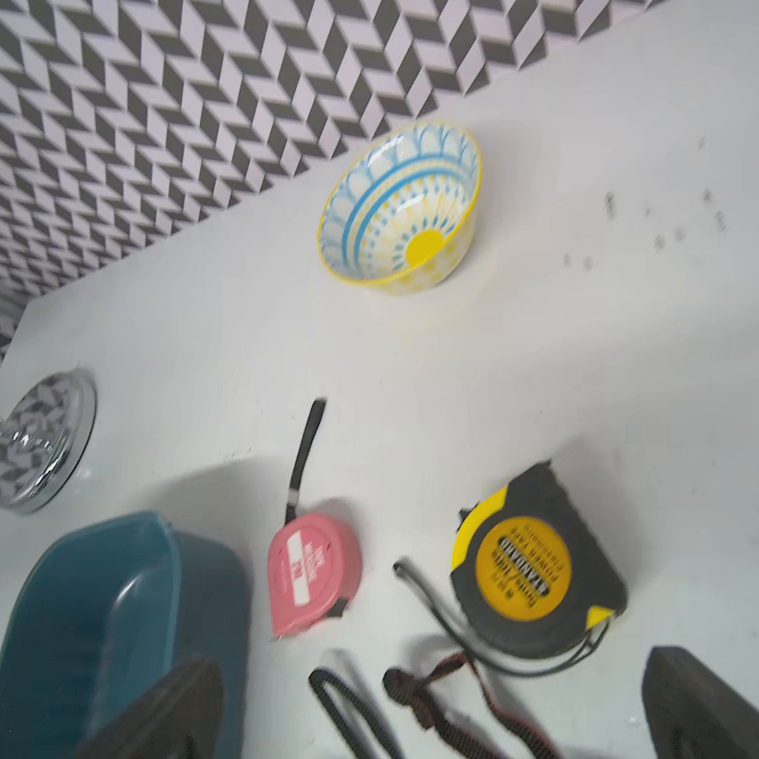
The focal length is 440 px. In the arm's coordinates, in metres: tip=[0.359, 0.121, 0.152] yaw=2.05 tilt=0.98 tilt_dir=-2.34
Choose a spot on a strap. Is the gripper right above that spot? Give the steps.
Strap: pixel (403, 686)
Spot straight below the gripper: (511, 654)
Error right in the picture ≈ 0.007 m (as if seen from straight overhead; perspective puts the point's pixel left of the landing spot)
Error up in the picture ≈ -0.002 m
Picture right, in the arm's axes = (cos(yaw), sin(yaw)) = (cos(2.05), sin(2.05)) = (-0.461, 0.887)
Picture up, in the arm's axes = (-sin(yaw), cos(yaw)) = (-0.887, -0.461)
Move = error right · picture right + error up · picture up = 0.007 · (-0.461, 0.887) + (-0.002) · (-0.887, -0.461) = (-0.001, 0.007) m
Target = tip + move = (0.359, 0.121) + (-0.001, 0.007) = (0.358, 0.128) m
Distance to move = √((-0.001)² + 0.007²) = 0.007 m
Lined up (within 0.02 m)? 0.007 < 0.02, so yes
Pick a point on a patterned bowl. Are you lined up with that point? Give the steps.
Patterned bowl: pixel (395, 229)
Spot straight below the gripper: (511, 654)
Error right in the picture ≈ -0.066 m
Error up in the picture ≈ 0.271 m
Picture right, in the arm's axes = (cos(yaw), sin(yaw)) = (cos(2.05), sin(2.05)) = (-0.461, 0.887)
Picture up, in the arm's axes = (-sin(yaw), cos(yaw)) = (-0.887, -0.461)
Move = error right · picture right + error up · picture up = -0.066 · (-0.461, 0.887) + 0.271 · (-0.887, -0.461) = (-0.210, -0.183) m
Target = tip + move = (0.359, 0.121) + (-0.210, -0.183) = (0.149, -0.062) m
Distance to move = √((-0.210)² + (-0.183)²) = 0.279 m
Lined up (within 0.02 m)? 0.279 ≥ 0.02, so no
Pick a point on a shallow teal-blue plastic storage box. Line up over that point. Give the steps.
Shallow teal-blue plastic storage box: pixel (131, 604)
Spot straight below the gripper: (511, 654)
Error right in the picture ≈ -0.291 m
Error up in the picture ≈ 0.024 m
Picture right, in the arm's axes = (cos(yaw), sin(yaw)) = (cos(2.05), sin(2.05)) = (-0.461, 0.887)
Picture up, in the arm's axes = (-sin(yaw), cos(yaw)) = (-0.887, -0.461)
Move = error right · picture right + error up · picture up = -0.291 · (-0.461, 0.887) + 0.024 · (-0.887, -0.461) = (0.113, -0.269) m
Target = tip + move = (0.359, 0.121) + (0.113, -0.269) = (0.472, -0.148) m
Distance to move = √(0.113² + (-0.269)²) = 0.292 m
Lined up before the move (within 0.02 m)? 0.292 ≥ 0.02, so no
